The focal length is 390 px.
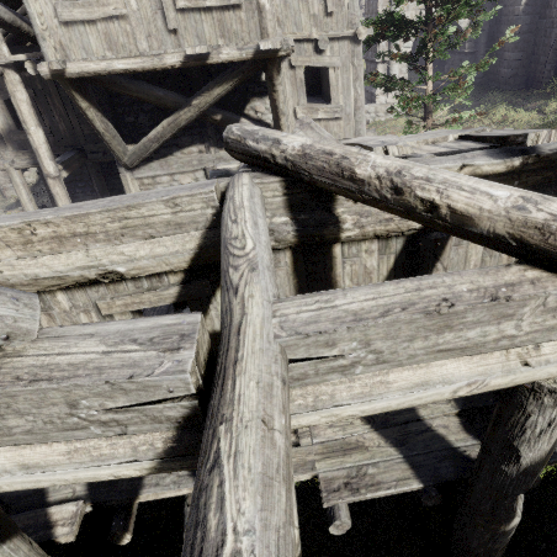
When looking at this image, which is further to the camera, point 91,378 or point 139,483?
point 139,483

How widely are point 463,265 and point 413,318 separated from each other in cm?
344

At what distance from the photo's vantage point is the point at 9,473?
7.45ft

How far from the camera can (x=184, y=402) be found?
212 cm

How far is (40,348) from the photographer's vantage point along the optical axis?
91.0 inches

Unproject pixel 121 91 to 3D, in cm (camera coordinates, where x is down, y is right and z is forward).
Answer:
(-435, -361, 1018)

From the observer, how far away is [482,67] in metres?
12.7

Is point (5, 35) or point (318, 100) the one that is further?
point (318, 100)

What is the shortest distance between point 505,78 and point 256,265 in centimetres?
2701

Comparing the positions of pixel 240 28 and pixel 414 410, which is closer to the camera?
pixel 414 410

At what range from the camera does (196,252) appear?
14.7 ft

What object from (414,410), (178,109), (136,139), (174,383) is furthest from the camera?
(136,139)

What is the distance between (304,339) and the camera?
2.17m

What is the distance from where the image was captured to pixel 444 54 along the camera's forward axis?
12.6 meters

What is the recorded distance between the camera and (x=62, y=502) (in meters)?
4.87

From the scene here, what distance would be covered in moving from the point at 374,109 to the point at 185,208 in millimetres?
23266

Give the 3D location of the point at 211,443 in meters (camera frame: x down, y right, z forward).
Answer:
(0.69, -0.27, 1.63)

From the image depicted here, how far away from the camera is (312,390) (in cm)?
235

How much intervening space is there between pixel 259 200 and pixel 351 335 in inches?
80.0

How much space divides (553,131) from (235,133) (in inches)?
133

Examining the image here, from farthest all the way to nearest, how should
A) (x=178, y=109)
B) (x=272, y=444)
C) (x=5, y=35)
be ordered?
(x=5, y=35) → (x=178, y=109) → (x=272, y=444)

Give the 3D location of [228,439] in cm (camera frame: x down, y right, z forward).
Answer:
(65, -19, 158)

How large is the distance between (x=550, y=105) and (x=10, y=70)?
21.2 m
